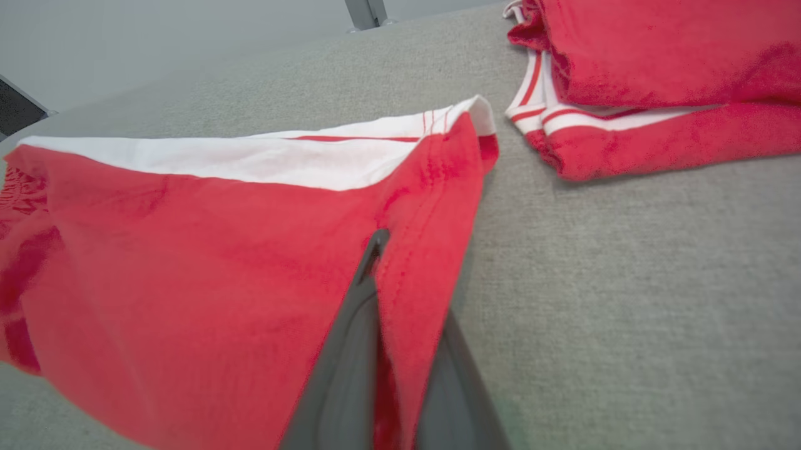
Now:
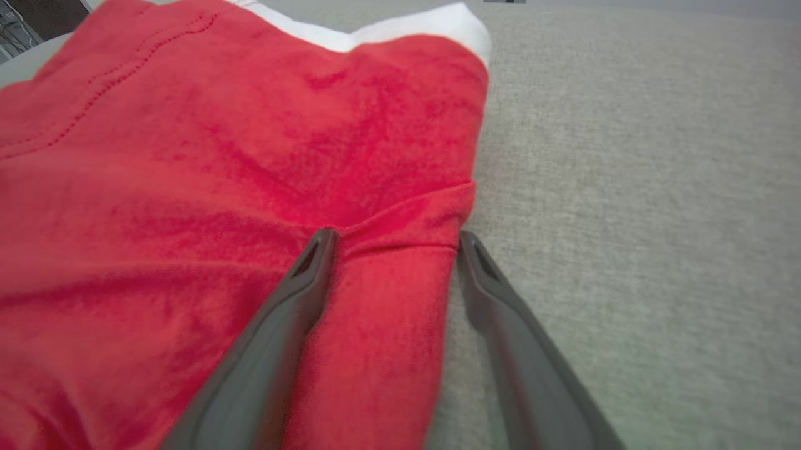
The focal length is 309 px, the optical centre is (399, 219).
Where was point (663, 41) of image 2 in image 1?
[386, 54]
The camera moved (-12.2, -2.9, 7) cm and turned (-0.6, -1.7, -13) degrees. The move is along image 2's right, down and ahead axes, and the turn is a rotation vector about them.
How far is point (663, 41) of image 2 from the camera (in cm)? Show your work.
Same point in image 1: (386, 54)
Lens distortion: too large to triangulate
Estimated depth ≈ 16.8 cm
